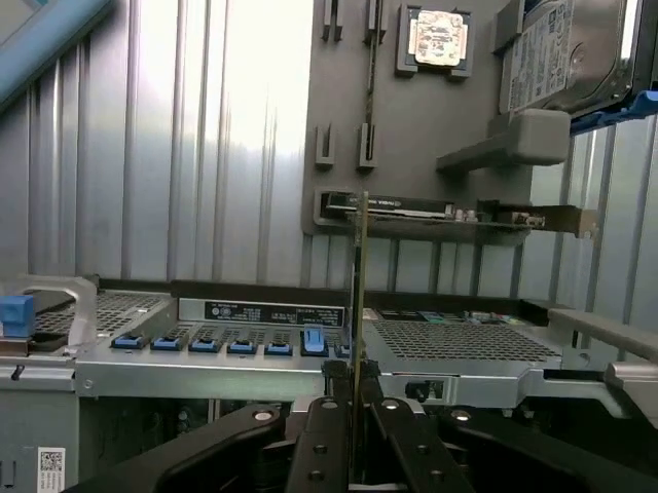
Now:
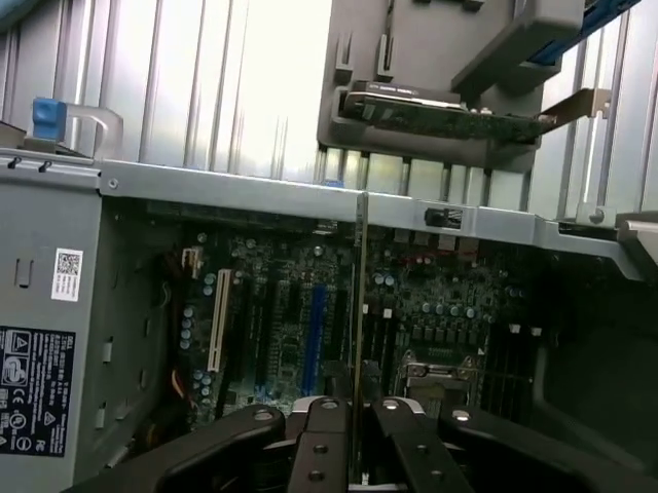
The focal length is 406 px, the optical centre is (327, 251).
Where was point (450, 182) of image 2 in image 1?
[440, 262]
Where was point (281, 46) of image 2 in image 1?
[258, 135]
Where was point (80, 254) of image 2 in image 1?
[62, 451]
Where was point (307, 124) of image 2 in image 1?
[290, 215]
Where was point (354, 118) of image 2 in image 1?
[337, 218]
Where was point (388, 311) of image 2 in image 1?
hidden
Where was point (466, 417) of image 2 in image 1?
on the gripper
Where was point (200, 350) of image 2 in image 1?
hidden
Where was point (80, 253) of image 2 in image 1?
[62, 450]
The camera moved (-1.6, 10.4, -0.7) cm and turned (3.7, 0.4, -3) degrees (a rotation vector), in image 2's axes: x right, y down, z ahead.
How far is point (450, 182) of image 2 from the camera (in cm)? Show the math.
Match in image 1: (440, 262)
Lens distortion: small
With the camera's turn undone = (440, 262) rotated by (-3.7, -0.4, 3) degrees = (436, 294)
Parallax in y = 294 - 182 = 112 px
Pixels from centre = 294 - 251 = 43 px
Depth = (focal length * move down - pixels from centre * move ahead) / parallax = (406 * 10.4 - 43 * (-0.7)) / 112 = (4222.4 - (-30.1)) / 112 = 4252.5 / 112 = 38.0 cm
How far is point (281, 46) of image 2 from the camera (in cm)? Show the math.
Match in image 1: (258, 135)
Lens distortion: small
With the camera's turn undone = (258, 135) rotated by (-3.7, -0.4, 3) degrees = (262, 159)
Parallax in y = 159 - 46 = 113 px
Pixels from centre = 159 - 251 = -92 px
Depth = (focal length * move down - pixels from centre * move ahead) / parallax = (406 * 10.4 - (-92) * (-0.7)) / 113 = (4222.4 - 64.4) / 113 = 4158 / 113 = 36.8 cm
